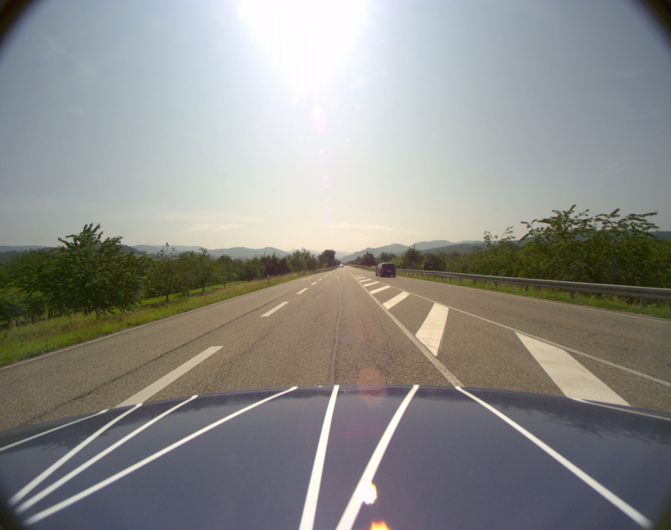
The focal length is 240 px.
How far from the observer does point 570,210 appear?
14.8m

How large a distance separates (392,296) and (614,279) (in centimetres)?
1478

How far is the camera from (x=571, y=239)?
16.1 metres

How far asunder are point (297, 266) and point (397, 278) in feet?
94.6

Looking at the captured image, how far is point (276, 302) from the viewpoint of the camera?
11.5m

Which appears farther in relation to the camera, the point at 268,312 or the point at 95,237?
the point at 95,237

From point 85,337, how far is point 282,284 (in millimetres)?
17111

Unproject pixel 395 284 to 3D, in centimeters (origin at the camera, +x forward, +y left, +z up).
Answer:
(1781, -447, -130)

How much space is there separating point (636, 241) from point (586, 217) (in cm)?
311

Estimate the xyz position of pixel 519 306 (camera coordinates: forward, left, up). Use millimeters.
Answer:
(8743, -6785, -1428)

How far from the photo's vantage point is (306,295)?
13290 mm

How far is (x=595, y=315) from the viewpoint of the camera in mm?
7093

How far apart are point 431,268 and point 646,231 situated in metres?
31.0

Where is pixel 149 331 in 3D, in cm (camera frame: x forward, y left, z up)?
(719, 572, -194)

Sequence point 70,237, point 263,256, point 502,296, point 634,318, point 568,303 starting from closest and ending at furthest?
point 634,318 → point 568,303 → point 502,296 → point 70,237 → point 263,256

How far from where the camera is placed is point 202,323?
7688 millimetres

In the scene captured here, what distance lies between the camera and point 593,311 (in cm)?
752

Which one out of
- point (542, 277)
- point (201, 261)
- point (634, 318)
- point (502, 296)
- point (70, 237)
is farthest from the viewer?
point (201, 261)

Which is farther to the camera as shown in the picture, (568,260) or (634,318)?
(568,260)

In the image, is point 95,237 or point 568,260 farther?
point 95,237

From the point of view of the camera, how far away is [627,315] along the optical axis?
22.1ft

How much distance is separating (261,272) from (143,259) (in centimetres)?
4337

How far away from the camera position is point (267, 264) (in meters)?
77.1
